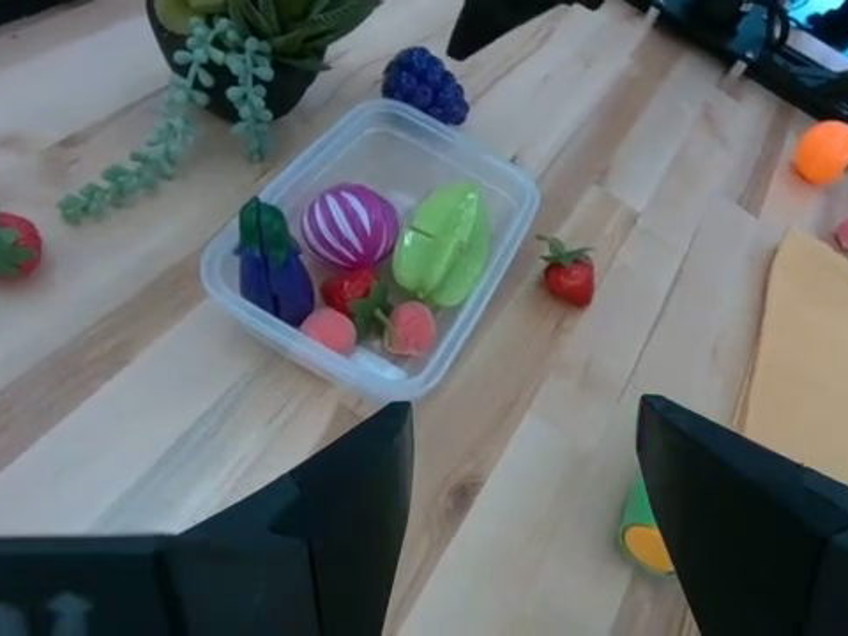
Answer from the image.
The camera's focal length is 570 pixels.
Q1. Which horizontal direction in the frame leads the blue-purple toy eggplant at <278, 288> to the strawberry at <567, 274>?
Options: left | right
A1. right

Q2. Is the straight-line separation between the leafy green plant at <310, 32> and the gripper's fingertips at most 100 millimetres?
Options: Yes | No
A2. No

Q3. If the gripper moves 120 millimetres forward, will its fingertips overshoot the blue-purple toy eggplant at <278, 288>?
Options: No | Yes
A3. No

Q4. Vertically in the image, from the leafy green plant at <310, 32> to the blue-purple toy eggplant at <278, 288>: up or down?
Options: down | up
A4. down

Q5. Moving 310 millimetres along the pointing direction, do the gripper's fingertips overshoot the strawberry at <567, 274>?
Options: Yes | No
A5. Yes

